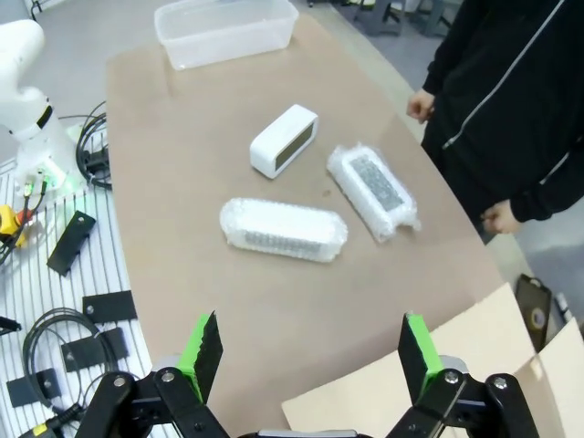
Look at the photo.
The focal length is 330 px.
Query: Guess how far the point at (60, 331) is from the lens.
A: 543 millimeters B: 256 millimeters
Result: A: 543 millimeters
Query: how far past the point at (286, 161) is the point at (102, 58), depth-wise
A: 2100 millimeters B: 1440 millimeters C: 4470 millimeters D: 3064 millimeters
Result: B: 1440 millimeters
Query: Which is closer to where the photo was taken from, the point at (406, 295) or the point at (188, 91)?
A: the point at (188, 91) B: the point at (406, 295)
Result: B: the point at (406, 295)
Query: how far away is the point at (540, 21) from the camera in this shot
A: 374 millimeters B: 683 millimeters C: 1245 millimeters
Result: A: 374 millimeters
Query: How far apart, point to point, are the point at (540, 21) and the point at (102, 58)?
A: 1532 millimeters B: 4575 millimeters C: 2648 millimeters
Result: C: 2648 millimeters
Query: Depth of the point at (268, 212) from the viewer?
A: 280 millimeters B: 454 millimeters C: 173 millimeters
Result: B: 454 millimeters
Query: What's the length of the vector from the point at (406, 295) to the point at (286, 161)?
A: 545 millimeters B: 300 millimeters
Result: B: 300 millimeters
